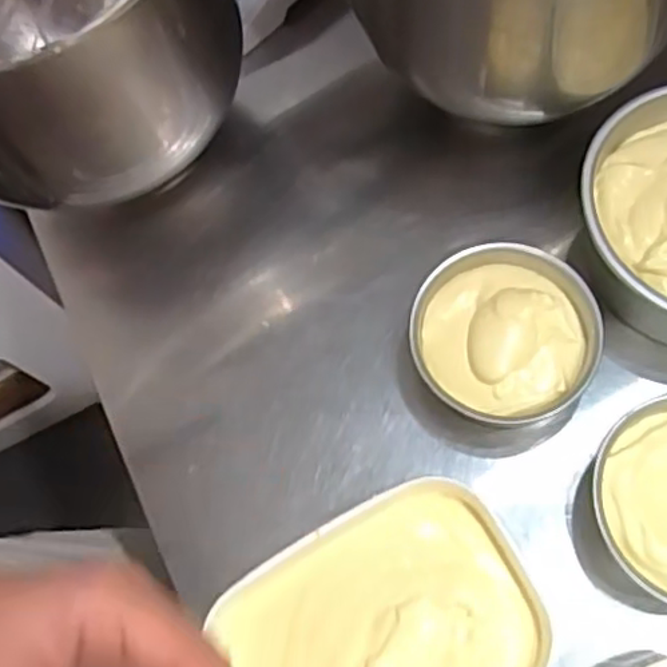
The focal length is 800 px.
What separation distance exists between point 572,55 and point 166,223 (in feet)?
1.10

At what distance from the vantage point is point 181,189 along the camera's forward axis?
0.61 metres

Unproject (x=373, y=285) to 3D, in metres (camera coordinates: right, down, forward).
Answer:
(0.028, -0.033, 0.533)

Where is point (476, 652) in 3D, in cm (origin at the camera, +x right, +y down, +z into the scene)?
(7.3, 15.8, 41.6)

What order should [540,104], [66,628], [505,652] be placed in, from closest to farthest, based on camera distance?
1. [66,628]
2. [505,652]
3. [540,104]

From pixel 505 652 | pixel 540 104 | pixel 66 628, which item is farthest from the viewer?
pixel 540 104

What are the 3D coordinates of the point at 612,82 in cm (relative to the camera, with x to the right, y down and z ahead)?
(16.8, -15.1, 45.5)

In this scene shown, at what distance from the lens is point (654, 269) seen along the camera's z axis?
452mm

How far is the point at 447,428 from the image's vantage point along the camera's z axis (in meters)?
0.49

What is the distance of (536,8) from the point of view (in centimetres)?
37.5

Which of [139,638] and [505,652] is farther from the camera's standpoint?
[505,652]

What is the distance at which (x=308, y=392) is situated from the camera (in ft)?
1.67

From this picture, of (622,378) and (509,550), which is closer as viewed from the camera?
(509,550)

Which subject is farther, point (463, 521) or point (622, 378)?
point (622, 378)

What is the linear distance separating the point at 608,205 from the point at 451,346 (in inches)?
5.18

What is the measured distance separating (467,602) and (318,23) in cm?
44.5

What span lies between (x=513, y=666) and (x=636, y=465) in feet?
0.40

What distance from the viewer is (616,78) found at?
0.45 metres

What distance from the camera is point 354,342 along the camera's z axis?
0.52 m

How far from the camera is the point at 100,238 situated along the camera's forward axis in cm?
63.5

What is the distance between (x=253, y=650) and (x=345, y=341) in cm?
18.5

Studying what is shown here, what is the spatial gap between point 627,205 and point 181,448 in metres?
0.31

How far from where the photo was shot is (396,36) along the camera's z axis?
45.8 cm
